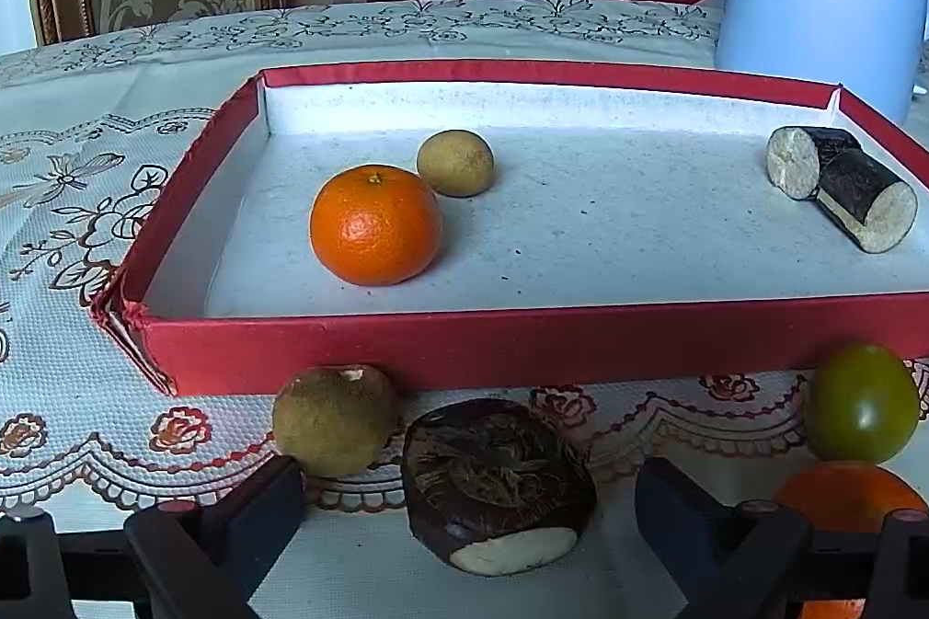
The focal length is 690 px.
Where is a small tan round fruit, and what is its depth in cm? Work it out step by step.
Position in the image: (456, 164)
Edges: (416, 164), (495, 164)
Apparent size = 495 - 416 = 79 px
Real size ≈ 3.1 cm
Depth = focal length · real size / apparent size = 690 · 3.1 / 79 = 27.1 cm
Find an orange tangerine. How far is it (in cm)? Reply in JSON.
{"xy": [376, 225], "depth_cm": 21.2}
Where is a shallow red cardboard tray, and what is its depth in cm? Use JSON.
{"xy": [597, 338], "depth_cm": 18.3}
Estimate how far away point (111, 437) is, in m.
0.172
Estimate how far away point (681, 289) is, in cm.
23.2
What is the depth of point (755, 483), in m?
0.166
